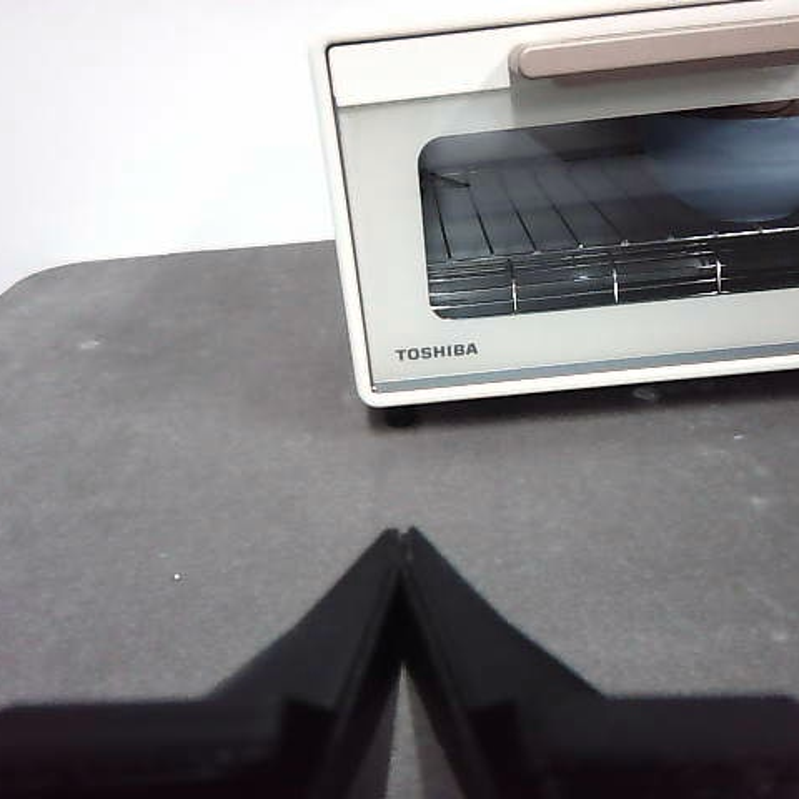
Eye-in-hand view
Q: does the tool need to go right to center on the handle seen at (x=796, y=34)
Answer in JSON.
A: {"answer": true}
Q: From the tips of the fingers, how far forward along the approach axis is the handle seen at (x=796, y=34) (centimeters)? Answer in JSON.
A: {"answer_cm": 21.2}
